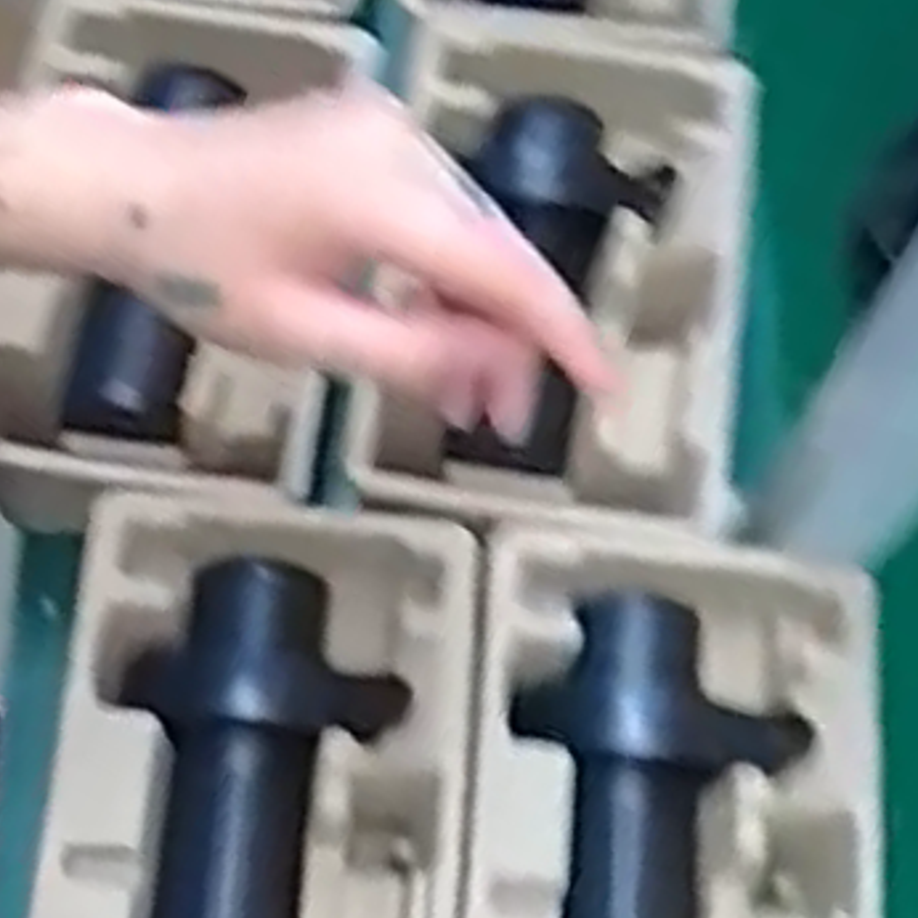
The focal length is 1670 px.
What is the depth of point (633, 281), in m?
0.675
